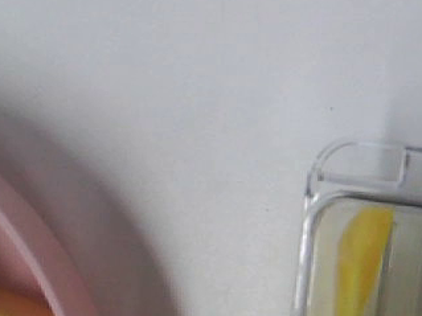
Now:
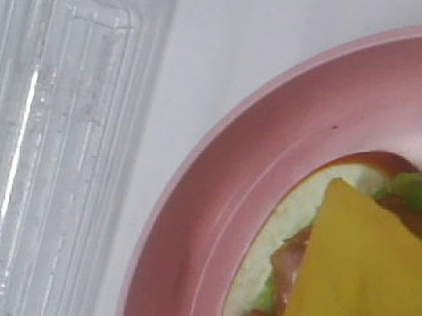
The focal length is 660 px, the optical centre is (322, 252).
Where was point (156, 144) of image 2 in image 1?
out of view
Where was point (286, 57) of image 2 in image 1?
out of view
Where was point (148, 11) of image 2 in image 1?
out of view
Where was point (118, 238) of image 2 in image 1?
out of view
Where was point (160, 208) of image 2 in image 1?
out of view
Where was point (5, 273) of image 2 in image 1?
out of view
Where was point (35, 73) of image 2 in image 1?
out of view
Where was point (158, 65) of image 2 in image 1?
out of view
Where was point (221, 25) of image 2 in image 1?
out of view
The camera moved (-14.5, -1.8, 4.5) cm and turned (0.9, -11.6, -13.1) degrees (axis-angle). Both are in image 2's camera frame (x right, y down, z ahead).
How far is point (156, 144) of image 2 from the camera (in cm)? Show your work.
Same point in image 1: out of view, so can't triangulate
Depth by eye ≈ 24.5 cm
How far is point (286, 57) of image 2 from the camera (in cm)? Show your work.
Same point in image 1: out of view, so can't triangulate
Depth by eye ≈ 22.2 cm
